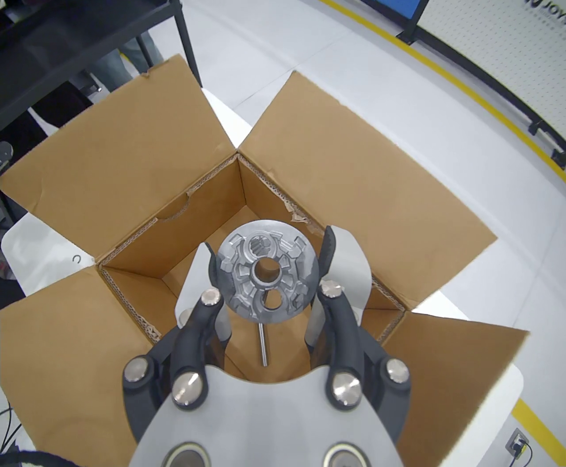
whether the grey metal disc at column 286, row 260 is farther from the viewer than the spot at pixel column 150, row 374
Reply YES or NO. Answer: YES.
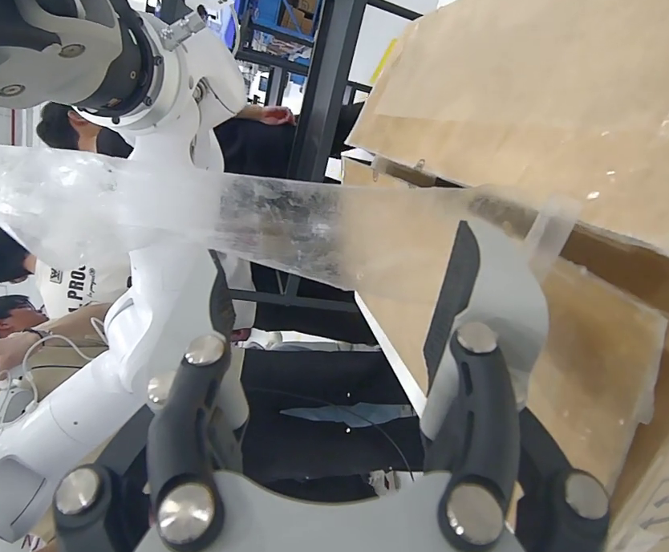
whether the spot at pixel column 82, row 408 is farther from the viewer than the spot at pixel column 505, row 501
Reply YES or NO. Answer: YES.
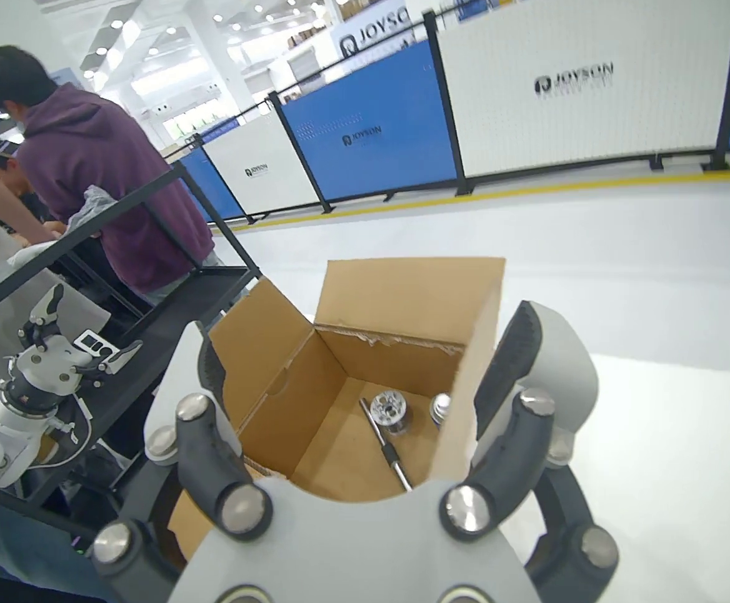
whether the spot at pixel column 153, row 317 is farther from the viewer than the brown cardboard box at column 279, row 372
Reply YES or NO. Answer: YES.
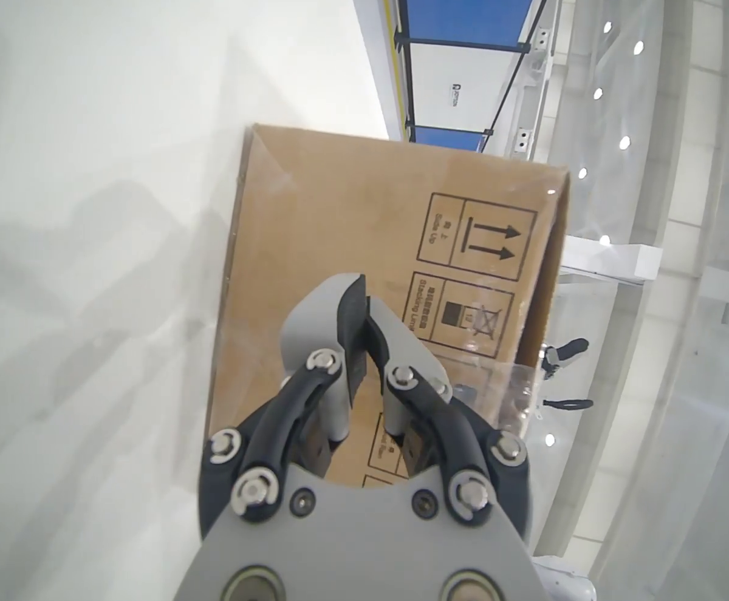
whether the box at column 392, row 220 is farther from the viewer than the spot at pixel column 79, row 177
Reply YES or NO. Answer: YES.
